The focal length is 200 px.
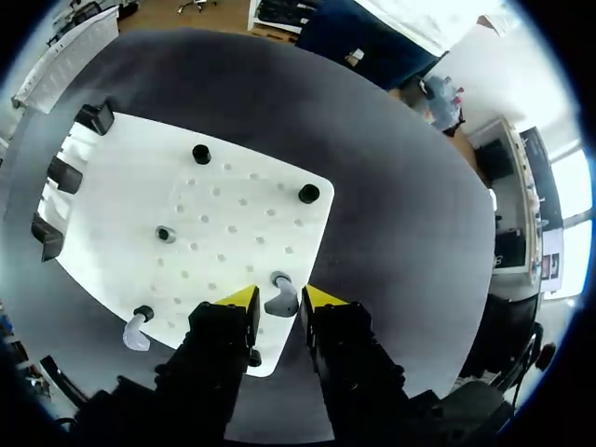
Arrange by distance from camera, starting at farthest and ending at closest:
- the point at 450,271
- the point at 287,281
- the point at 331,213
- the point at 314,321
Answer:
the point at 450,271 > the point at 331,213 > the point at 287,281 > the point at 314,321

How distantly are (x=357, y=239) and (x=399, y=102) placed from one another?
0.21m

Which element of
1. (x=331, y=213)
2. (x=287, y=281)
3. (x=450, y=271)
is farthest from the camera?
(x=450, y=271)

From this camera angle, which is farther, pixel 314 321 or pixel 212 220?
pixel 212 220

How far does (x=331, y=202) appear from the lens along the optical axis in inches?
5.95

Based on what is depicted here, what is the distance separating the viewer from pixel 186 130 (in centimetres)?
13.1

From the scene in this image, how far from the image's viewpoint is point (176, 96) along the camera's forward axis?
142mm

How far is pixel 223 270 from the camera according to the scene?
12.0cm

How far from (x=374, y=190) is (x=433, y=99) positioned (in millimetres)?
1783

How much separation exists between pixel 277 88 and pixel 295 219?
0.13 metres

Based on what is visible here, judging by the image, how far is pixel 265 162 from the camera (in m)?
0.14

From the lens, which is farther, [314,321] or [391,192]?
[391,192]

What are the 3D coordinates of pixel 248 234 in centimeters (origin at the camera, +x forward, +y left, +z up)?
(12.8, 2.6, -1.1)

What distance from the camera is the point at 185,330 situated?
0.348 ft

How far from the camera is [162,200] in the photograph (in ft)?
0.39

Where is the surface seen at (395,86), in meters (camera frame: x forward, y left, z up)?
(0.481, -0.365, 0.443)

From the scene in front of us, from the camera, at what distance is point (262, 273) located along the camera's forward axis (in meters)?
0.12

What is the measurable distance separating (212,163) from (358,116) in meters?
0.15

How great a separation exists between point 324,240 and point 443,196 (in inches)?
7.02

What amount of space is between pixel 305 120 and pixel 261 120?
0.132ft

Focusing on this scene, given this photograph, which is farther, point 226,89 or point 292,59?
point 292,59

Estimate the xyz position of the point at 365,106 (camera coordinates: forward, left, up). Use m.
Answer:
(0.184, -0.088, 0.124)

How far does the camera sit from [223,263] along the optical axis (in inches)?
4.75
